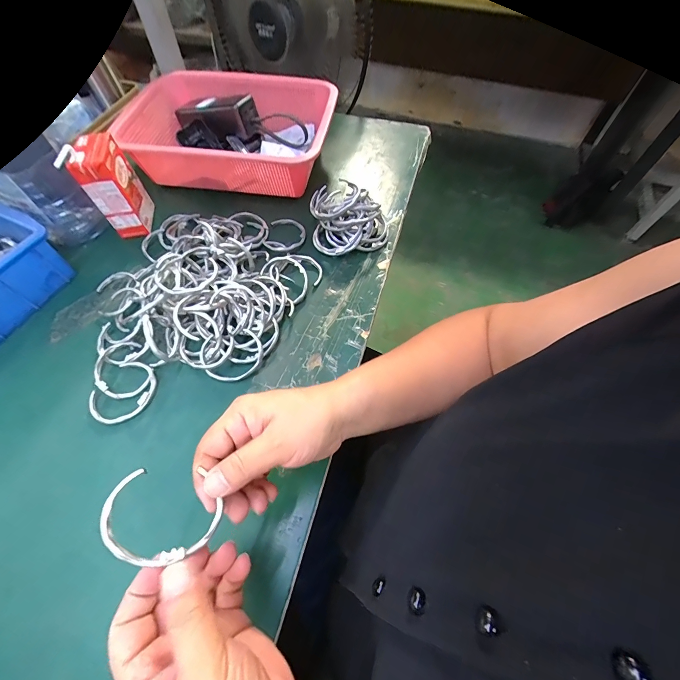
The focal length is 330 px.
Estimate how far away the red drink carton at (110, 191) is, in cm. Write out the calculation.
Edge pixels: (64, 144), (148, 234)
True size ~ 16.1 cm
Apparent size = sqrt((148 - 64)**2 + (234 - 144)**2) = 123 px
Distance from the camera = focal length * true size / apparent size = 330 * 16.1 / 123 = 43.2 cm
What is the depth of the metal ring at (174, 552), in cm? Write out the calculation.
Edge pixels: (104, 502), (208, 541)
True size ~ 6.9 cm
Apparent size = sqrt((208 - 104)**2 + (541 - 502)**2) = 111 px
Distance from the camera = focal length * true size / apparent size = 330 * 6.9 / 111 = 20.5 cm
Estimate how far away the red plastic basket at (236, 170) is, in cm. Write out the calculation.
Edge pixels: (114, 121), (325, 140)
True size ~ 32.7 cm
Apparent size = sqrt((325 - 114)**2 + (140 - 121)**2) = 212 px
Distance from the camera = focal length * true size / apparent size = 330 * 32.7 / 212 = 50.9 cm
